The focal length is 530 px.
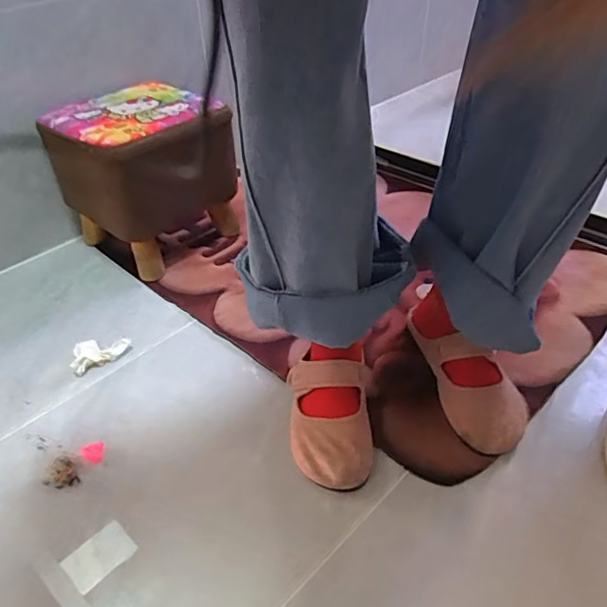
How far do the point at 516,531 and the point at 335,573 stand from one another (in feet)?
0.646

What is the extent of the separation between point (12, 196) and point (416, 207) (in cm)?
72.9

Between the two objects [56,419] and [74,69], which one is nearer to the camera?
[56,419]

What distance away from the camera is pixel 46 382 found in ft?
2.419

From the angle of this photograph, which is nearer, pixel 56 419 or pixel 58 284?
pixel 56 419

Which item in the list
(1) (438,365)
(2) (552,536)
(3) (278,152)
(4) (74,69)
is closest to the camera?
(3) (278,152)

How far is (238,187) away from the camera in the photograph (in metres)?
0.979

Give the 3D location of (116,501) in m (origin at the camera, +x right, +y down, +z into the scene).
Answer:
(-0.215, 0.228, 0.597)

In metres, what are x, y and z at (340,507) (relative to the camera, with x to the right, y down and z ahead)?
(0.041, 0.225, 0.578)

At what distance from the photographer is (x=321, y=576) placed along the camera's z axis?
0.518 m

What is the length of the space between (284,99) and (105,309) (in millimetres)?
584

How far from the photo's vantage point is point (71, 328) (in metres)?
0.826

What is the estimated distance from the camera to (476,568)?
527 millimetres

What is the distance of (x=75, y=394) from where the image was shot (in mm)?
726

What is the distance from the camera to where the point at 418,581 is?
0.514 meters

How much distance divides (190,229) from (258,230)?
615 mm

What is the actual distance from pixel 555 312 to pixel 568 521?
0.340 meters

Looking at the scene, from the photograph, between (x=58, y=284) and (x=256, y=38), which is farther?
(x=58, y=284)

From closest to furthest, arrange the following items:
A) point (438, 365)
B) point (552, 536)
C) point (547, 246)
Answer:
point (547, 246) < point (552, 536) < point (438, 365)

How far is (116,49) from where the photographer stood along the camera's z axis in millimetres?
963

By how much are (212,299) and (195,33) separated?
588mm

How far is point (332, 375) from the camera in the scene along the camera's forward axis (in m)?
0.631

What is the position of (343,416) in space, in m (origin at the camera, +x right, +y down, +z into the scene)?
(0.047, 0.135, 0.627)
